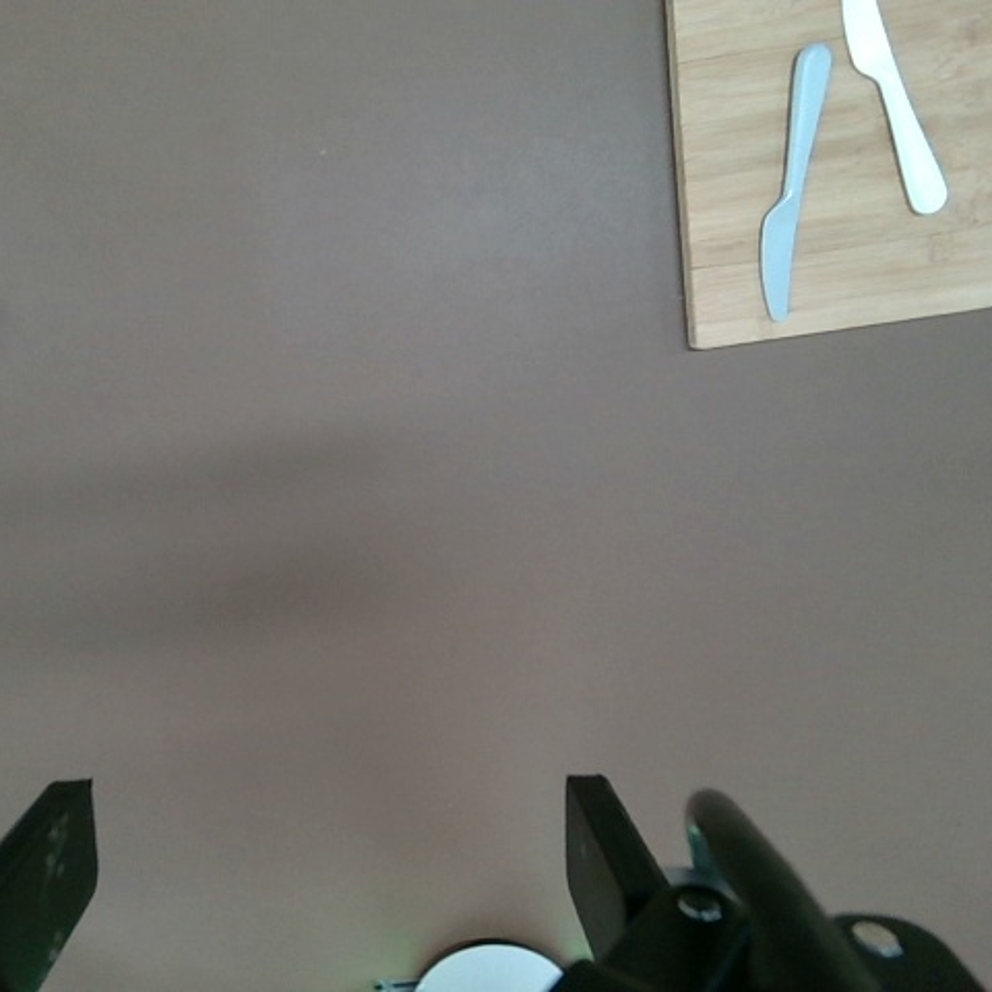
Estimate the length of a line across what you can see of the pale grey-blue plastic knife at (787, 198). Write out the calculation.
True span ~ 17.1 cm
Edges: (768, 309), (814, 45)
Span in the image = sqrt((814 - 768)**2 + (309 - 45)**2) = 268 px
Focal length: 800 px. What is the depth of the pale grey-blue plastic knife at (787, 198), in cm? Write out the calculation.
Distance from the camera = focal length * true span / span in the image = 800 * 17.1 / 268 = 51.0 cm
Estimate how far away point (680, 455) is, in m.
0.59
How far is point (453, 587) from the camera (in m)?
0.62
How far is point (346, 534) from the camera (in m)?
0.61
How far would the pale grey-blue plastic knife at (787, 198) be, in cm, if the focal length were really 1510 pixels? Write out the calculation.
Distance from the camera = focal length * true span / span in the image = 1510 * 17.1 / 268 = 96.3 cm
